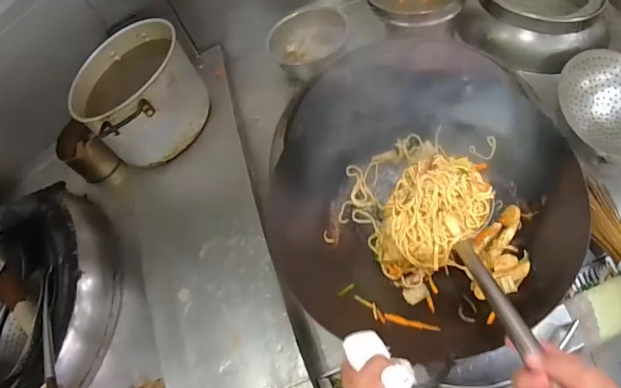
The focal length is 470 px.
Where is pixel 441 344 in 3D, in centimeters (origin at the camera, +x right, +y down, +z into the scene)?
(16.4, 19.1, 55.1)

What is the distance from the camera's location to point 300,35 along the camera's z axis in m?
1.144

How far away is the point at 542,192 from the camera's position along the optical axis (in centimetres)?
62.6

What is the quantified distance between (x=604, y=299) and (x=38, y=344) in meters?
1.086

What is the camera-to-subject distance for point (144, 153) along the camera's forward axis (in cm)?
98.3

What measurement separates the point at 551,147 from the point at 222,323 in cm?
63.9

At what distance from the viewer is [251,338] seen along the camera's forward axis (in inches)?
31.33

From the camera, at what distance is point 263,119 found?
1.076 m

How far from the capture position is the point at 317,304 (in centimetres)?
63.5

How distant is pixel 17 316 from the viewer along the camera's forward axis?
3.038 feet

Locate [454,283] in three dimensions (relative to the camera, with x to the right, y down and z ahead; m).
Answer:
(0.205, 0.127, 0.631)

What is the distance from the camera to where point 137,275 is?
3.161ft

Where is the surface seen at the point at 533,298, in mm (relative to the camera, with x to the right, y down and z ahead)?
(289, 132, 544)

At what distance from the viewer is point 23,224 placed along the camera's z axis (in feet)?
3.259
